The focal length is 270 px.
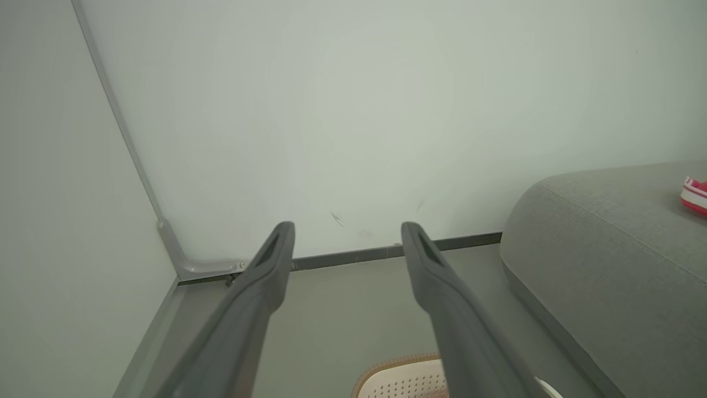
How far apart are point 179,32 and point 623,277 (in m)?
0.942

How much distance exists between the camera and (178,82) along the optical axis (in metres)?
0.611

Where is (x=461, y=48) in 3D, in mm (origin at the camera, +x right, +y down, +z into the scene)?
(265, -351, 652)

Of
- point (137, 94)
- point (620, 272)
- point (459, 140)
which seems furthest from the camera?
point (459, 140)

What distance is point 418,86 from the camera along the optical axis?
684 mm

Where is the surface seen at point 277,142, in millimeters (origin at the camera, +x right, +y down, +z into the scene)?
(-193, -129, 701)

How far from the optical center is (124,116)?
623 mm

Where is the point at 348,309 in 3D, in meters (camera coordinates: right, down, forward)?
(-0.009, 0.315, 0.730)

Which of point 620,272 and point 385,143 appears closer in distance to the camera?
point 620,272

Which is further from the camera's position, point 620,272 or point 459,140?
point 459,140

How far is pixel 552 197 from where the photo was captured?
1.848 ft

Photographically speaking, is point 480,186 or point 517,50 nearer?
point 517,50

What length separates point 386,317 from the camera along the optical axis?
2.298 ft

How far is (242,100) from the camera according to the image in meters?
0.646

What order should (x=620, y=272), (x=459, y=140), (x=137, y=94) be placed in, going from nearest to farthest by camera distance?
1. (x=620, y=272)
2. (x=137, y=94)
3. (x=459, y=140)

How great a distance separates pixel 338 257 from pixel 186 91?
0.618 meters

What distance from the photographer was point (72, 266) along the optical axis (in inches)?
17.71

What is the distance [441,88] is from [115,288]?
2.825 feet

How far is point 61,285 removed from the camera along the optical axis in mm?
425

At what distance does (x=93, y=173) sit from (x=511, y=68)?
979 mm

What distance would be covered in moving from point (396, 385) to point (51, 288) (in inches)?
22.79

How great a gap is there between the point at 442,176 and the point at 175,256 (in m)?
0.796

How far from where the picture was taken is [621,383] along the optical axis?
406 millimetres
